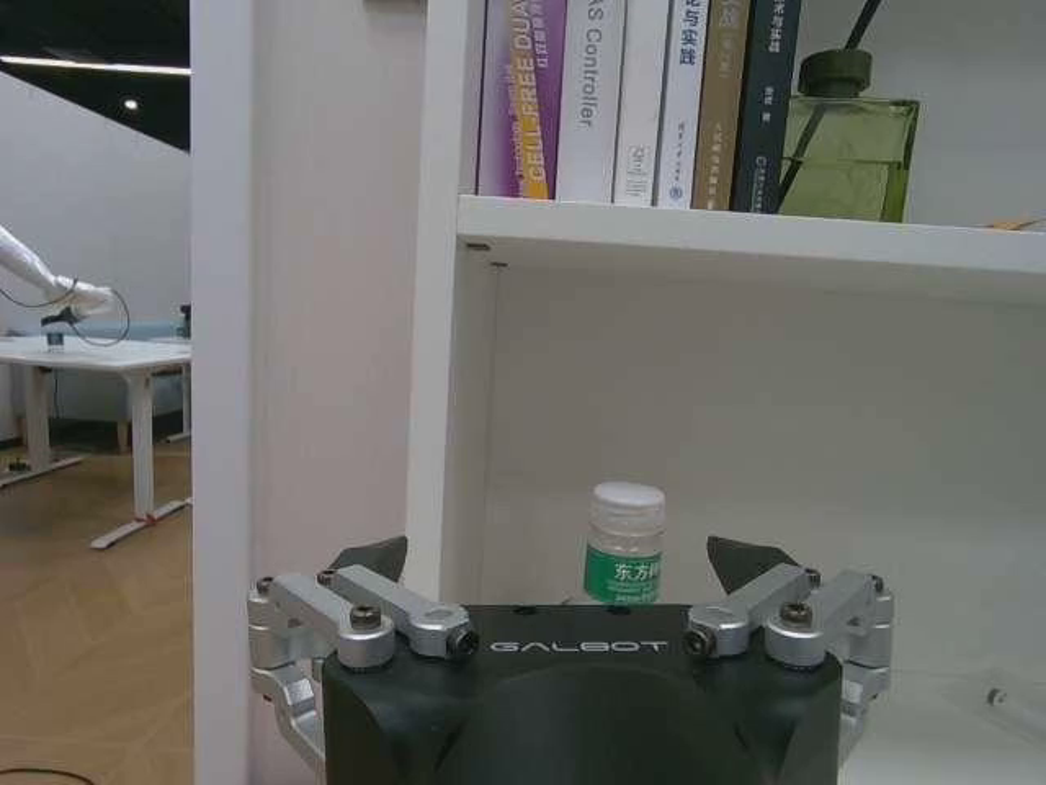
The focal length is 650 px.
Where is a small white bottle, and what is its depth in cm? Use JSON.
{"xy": [628, 545], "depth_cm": 32.8}
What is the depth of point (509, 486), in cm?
55.4
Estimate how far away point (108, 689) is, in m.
1.626
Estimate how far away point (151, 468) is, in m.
2.585
